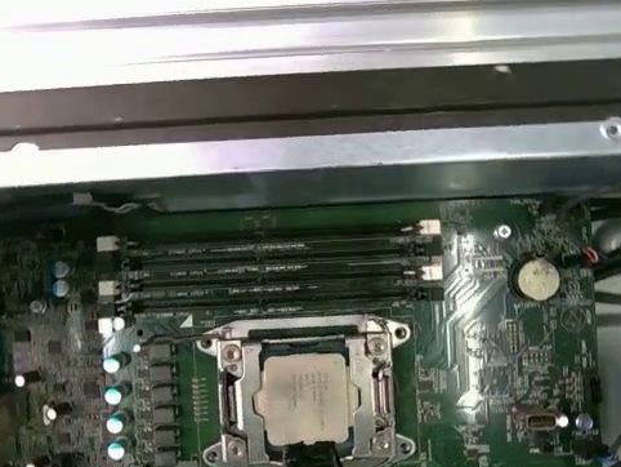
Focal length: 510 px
1. Report the depth value at the spot at pixel x=226, y=357.
~23.6cm
2. I want to know how far the cpu near x=307, y=399 is from the camera.
~23.6cm
3. Does the spot at pixel x=441, y=239 lie farther from the camera than the spot at pixel x=430, y=121? Write 1 for yes and 0 for no.
1
4. Please give distance of the cpu near x=307, y=399 from the spot at pixel x=226, y=357.
~4.3cm
5. Let me know how far beyond the spot at pixel x=482, y=107 the spot at pixel x=17, y=450 sits along the viewing direction.
~13.3cm
6. What's the distance to the spot at pixel x=472, y=350 from the camera position?
~25.0cm
7. From where this photo was taken, how far away is the spot at pixel x=26, y=201?
~18.3cm
